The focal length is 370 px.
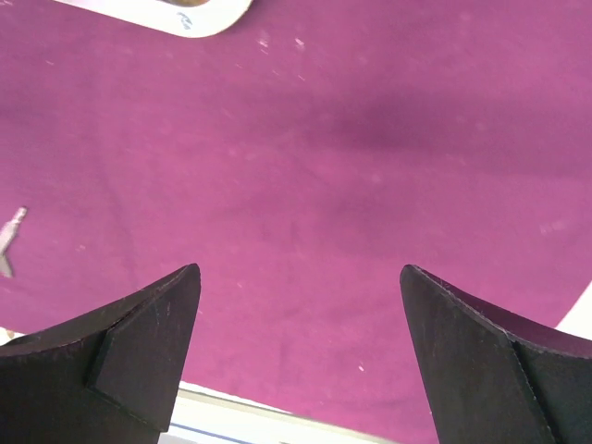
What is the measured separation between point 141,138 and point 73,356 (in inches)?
7.36

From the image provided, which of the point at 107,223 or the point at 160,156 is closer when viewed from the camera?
the point at 160,156

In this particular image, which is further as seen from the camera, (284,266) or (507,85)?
(284,266)

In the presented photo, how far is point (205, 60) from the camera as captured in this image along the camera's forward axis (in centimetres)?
19.1

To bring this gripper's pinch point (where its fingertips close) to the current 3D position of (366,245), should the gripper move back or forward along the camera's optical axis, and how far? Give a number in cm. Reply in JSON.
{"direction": "forward", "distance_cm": 8.0}

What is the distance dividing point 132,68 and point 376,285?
19.8 cm

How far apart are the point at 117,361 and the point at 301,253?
168 millimetres

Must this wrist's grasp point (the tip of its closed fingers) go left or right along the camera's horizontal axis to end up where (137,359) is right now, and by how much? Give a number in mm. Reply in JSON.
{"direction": "left", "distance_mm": 41}

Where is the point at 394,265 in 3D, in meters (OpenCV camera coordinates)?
(0.058, 0.024, 0.232)

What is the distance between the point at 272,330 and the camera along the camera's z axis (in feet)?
0.969

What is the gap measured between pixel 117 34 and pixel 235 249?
0.145 m

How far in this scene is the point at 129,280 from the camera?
1.009 feet

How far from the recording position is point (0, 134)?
25.1 cm

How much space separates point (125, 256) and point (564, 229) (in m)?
0.303

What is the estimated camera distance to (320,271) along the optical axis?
0.249m

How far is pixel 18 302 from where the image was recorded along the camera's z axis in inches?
14.63

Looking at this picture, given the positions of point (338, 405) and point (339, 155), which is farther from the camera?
point (338, 405)

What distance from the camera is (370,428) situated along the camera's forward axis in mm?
342

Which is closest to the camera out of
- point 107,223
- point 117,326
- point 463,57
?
point 117,326

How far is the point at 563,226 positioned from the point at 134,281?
0.309 metres

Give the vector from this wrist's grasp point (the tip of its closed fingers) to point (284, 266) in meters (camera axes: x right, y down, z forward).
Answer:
(-0.012, 0.009, 0.106)

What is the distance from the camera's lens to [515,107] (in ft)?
0.568

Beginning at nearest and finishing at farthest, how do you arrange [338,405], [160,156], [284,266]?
[160,156] → [284,266] → [338,405]

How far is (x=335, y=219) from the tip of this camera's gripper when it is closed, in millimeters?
82

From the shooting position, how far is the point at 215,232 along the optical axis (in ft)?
0.832

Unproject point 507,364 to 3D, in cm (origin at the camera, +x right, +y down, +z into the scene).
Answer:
(4.1, 2.7, 7.2)

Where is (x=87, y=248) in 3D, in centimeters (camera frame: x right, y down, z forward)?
(-17.8, 1.7, 29.7)
